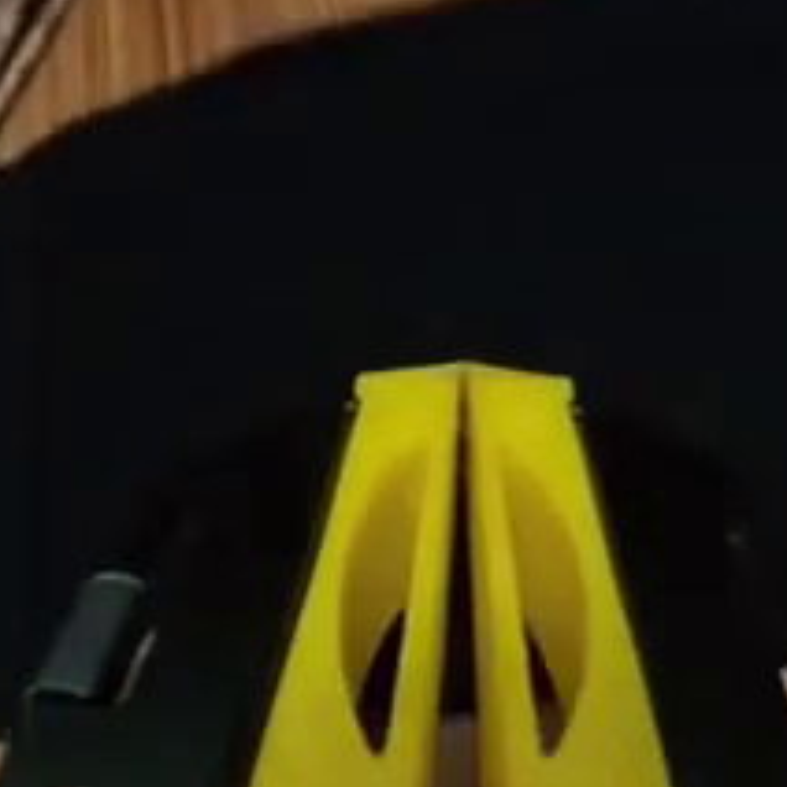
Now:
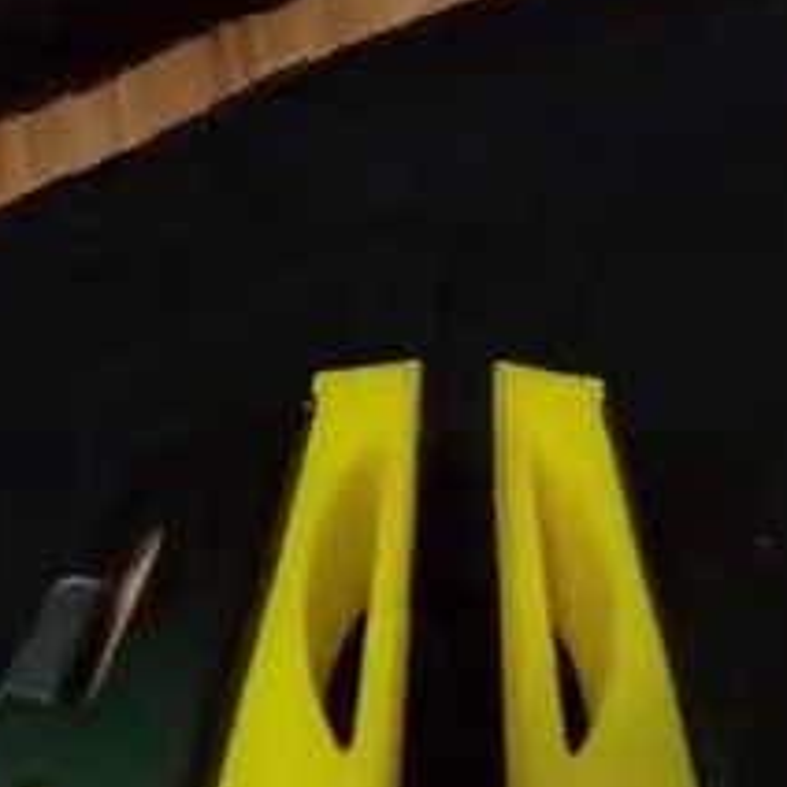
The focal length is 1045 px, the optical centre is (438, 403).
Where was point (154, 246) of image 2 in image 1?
[708, 35]
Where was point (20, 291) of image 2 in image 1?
[546, 62]
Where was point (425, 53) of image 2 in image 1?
out of view
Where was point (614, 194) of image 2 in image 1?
out of view
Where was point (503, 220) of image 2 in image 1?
out of view
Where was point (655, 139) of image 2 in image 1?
out of view
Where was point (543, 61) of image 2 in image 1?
out of view
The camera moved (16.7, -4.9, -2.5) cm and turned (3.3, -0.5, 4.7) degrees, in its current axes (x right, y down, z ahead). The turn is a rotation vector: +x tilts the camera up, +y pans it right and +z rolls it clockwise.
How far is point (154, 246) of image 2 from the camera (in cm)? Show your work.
In image 1: (708, 35)
Lens distortion: too large to triangulate
Depth by eye ~ 32.7 cm
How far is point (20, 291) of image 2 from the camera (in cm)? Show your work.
In image 1: (546, 62)
Lens distortion: too large to triangulate
Depth by eye ~ 33.2 cm
